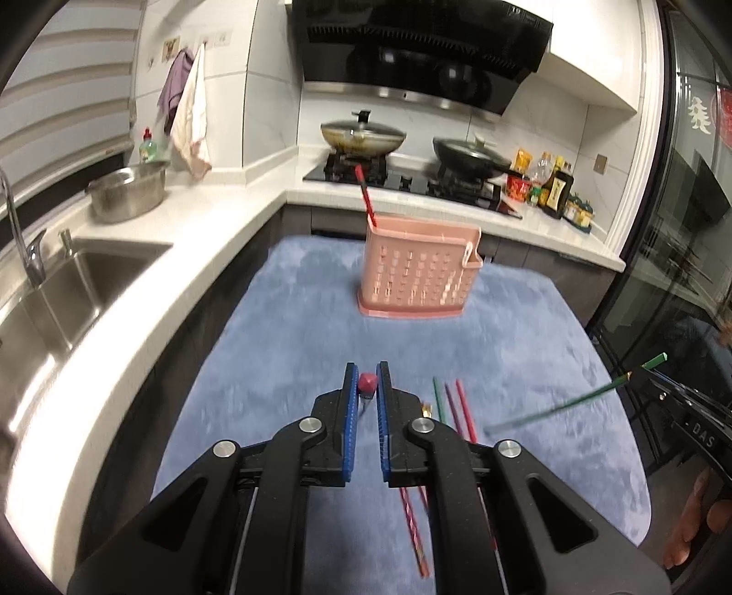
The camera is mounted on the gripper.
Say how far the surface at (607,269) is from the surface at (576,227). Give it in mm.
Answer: 272 millimeters
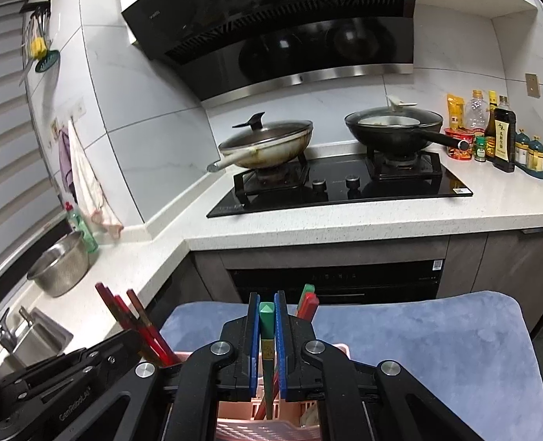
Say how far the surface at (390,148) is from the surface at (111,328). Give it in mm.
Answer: 823 millimeters
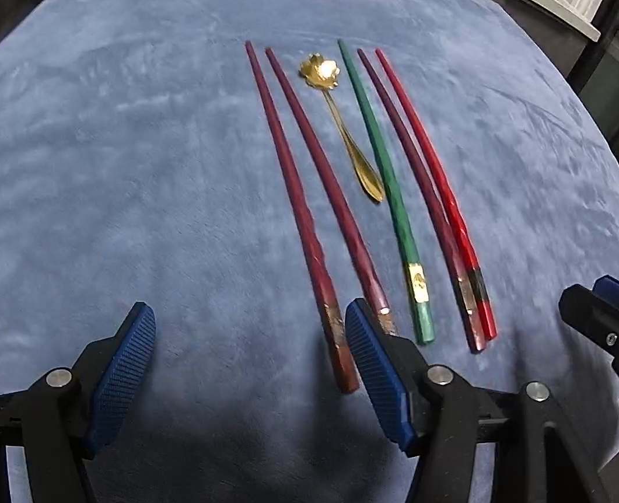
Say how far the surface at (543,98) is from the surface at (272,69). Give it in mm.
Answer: 324 millimeters
